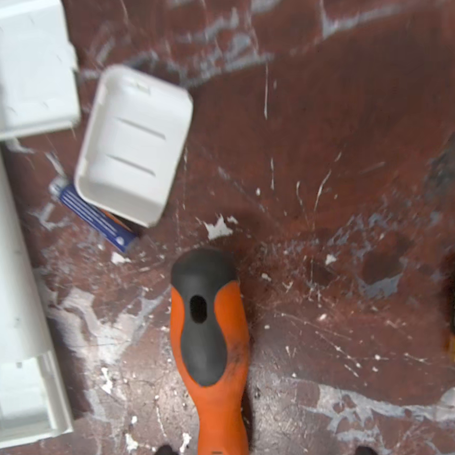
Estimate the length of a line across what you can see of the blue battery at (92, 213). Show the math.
Real size ≈ 4.3 cm
Edge pixels: (53, 181), (129, 244)
Apparent size = √((129 − 53)² + (244 − 181)²) = 99 px
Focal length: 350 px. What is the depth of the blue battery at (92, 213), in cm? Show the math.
Distance from the camera = focal length × real size / apparent size = 350 × 4.3 / 99 = 15.2 cm
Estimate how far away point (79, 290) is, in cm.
17.2
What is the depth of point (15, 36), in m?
0.155
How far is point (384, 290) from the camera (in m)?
0.157
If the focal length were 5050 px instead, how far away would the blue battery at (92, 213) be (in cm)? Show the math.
Distance from the camera = focal length × real size / apparent size = 5050 × 4.3 / 99 = 219.3 cm
